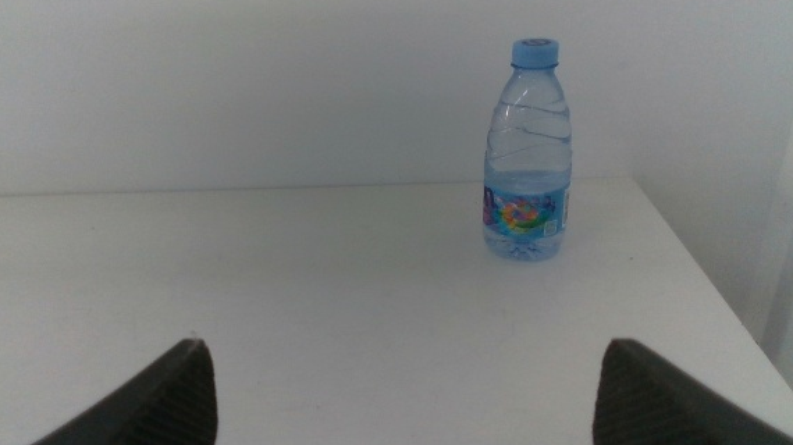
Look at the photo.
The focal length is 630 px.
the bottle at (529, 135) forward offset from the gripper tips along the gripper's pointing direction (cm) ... 34.2
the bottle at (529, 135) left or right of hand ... right
